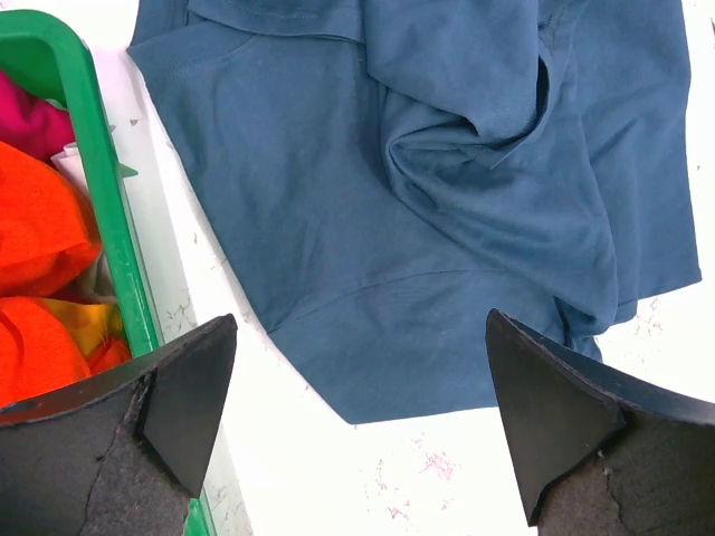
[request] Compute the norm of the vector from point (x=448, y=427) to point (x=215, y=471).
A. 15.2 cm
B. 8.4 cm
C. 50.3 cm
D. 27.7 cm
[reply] A.
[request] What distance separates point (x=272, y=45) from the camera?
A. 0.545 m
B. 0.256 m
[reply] B.
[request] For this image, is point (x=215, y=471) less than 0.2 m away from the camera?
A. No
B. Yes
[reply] A.
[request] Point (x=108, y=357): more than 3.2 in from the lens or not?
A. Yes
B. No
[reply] A.
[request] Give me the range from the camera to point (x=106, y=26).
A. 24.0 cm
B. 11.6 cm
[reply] A.
